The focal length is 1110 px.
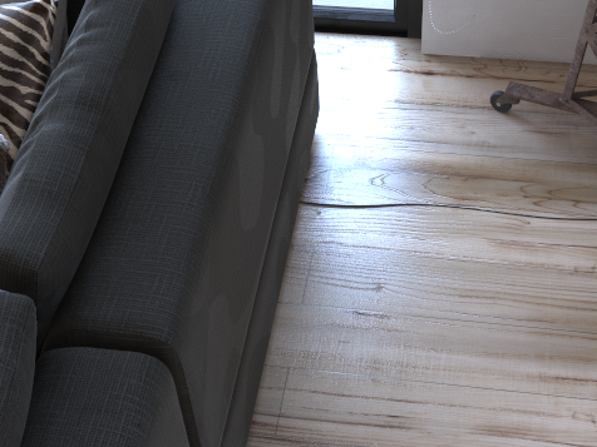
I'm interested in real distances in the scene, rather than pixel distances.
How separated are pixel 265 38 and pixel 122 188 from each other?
14.7 inches

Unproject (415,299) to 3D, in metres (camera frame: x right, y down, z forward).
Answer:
(0.22, 0.14, 2.04)

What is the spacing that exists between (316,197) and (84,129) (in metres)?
0.88

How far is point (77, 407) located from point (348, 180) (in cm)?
111

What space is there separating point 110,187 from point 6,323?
0.33 meters

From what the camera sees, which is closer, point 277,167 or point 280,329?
point 277,167

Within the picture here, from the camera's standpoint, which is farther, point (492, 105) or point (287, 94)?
point (492, 105)

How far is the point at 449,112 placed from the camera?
2363 mm

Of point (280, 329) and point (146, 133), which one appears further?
point (280, 329)

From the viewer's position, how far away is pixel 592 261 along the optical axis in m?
2.08

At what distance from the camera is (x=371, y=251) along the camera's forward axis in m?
2.13

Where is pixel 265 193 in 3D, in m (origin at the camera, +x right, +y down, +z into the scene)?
(-0.05, -0.05, 1.78)

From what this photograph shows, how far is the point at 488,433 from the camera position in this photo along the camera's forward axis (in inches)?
72.8

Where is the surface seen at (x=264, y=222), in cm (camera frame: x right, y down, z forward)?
(-6, 0, 179)

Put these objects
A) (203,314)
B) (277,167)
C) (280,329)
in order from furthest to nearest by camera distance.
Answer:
(280,329), (277,167), (203,314)

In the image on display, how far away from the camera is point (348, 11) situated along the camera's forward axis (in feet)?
8.35

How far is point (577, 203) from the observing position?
217cm

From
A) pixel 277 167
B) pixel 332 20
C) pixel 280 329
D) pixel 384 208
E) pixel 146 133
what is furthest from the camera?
pixel 332 20

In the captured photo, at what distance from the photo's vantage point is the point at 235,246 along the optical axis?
1.59 meters

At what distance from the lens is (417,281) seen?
2.07 meters

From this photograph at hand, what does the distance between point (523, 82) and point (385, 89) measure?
297 mm

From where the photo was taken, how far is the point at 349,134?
234 cm

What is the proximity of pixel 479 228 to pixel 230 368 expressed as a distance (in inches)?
28.4
